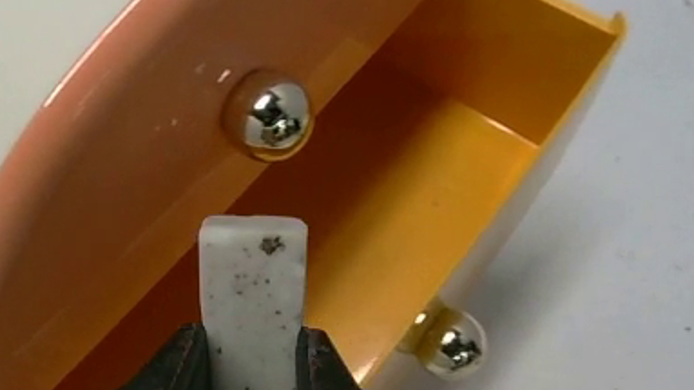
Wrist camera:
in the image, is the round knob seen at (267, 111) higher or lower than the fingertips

Higher

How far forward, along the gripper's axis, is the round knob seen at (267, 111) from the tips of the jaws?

Around 0.056 m

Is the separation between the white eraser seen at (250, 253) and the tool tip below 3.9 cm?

Yes

